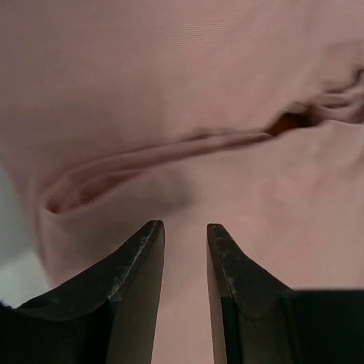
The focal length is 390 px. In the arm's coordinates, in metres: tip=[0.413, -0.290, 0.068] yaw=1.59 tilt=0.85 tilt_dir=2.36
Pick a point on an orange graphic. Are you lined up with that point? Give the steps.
Orange graphic: pixel (287, 124)
Where the gripper would land if lowered straight down: (153, 212)
Offset right in the picture ≈ 0.086 m
Offset up in the picture ≈ 0.028 m
Picture right, in the arm's axes = (cos(yaw), sin(yaw)) = (cos(1.59), sin(1.59)) = (-0.019, 1.000)
Picture up, in the arm's axes = (-sin(yaw), cos(yaw)) = (-1.000, -0.019)
Move = offset right · picture right + offset up · picture up = 0.086 · (-0.019, 1.000) + 0.028 · (-1.000, -0.019) = (-0.030, 0.085) m
Goal = tip + move = (0.413, -0.290) + (-0.030, 0.085) = (0.383, -0.205) m
Distance to move = √((-0.030)² + 0.085²) = 0.090 m
Lined up (within 0.02 m)? 0.090 ≥ 0.02, so no
